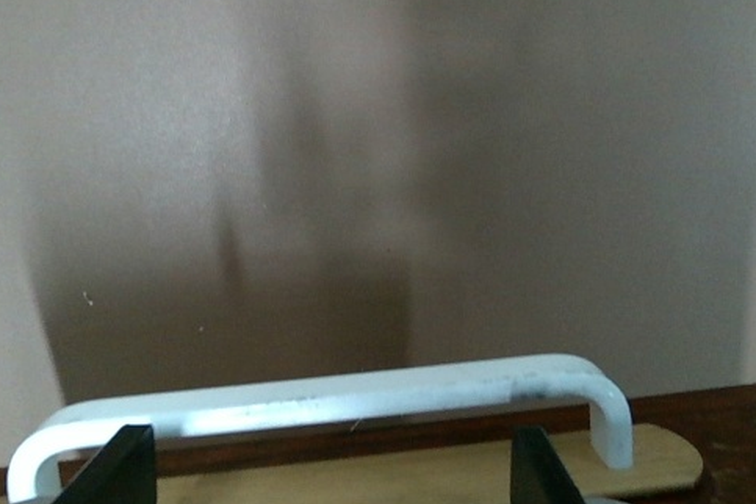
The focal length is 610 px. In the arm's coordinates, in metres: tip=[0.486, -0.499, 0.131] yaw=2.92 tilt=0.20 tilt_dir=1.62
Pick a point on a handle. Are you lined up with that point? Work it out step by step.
Handle: at (323, 401)
Spot straight below the gripper: (334, 429)
Gap right in the image ≈ -0.003 m
Gap up in the image ≈ 0.009 m
Image right, in the arm's axes = (cos(yaw), sin(yaw)) = (cos(2.92), sin(2.92)) = (-0.976, 0.220)
Image up, in the arm's axes = (-sin(yaw), cos(yaw)) = (-0.220, -0.976)
Move = gap right × image right + gap up × image up = -0.003 × (-0.976, 0.220) + 0.009 × (-0.220, -0.976) = (0.001, -0.009) m
Target = tip + move = (0.486, -0.499) + (0.001, -0.009) = (0.487, -0.508) m
Distance to move = √(0.001² + (-0.009)²) = 0.009 m
Lined up (within 0.02 m)? 0.009 < 0.02, so yes
